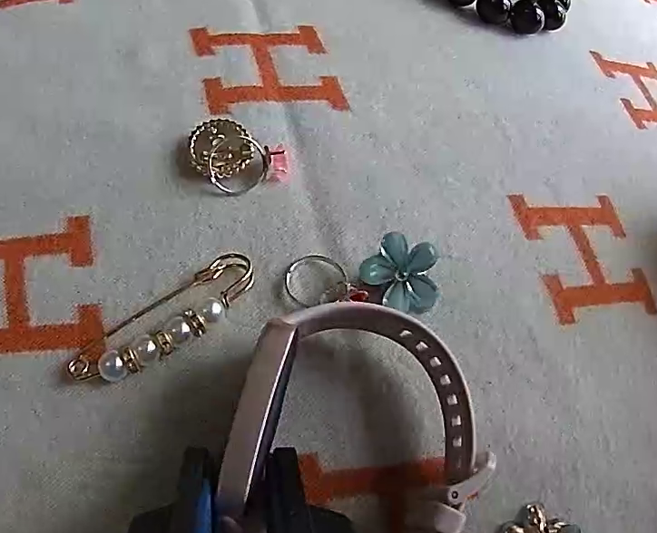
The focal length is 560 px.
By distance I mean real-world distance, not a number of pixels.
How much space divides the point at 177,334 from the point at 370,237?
6.0 centimetres

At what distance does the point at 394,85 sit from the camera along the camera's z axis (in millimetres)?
186

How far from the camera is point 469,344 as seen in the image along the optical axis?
0.487 feet

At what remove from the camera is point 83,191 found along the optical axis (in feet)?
0.489

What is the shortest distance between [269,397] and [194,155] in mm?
77

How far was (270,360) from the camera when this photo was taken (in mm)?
119

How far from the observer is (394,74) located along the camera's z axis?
7.43 inches

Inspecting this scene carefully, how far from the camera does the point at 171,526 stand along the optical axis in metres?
0.085

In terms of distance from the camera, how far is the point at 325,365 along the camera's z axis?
0.454ft

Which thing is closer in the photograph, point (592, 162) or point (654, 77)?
point (592, 162)

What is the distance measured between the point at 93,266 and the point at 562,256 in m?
0.140

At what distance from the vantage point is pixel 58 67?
0.169 metres

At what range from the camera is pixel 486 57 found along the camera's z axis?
0.203m

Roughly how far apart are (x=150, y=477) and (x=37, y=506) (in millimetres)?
29

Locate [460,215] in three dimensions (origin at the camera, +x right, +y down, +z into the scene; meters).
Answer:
(0.040, -0.016, 0.166)

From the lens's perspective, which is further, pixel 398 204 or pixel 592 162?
pixel 592 162

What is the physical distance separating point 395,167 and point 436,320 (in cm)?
5.0

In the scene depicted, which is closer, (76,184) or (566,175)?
(76,184)

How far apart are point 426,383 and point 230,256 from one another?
0.061 meters

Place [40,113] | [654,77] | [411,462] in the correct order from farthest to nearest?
1. [654,77]
2. [40,113]
3. [411,462]

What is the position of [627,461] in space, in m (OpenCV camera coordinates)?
(0.092, 0.054, 0.142)

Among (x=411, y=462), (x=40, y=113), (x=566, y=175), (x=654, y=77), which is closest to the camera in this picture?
(x=411, y=462)

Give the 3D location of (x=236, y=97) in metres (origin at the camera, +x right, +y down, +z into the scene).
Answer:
(-0.028, -0.055, 0.172)
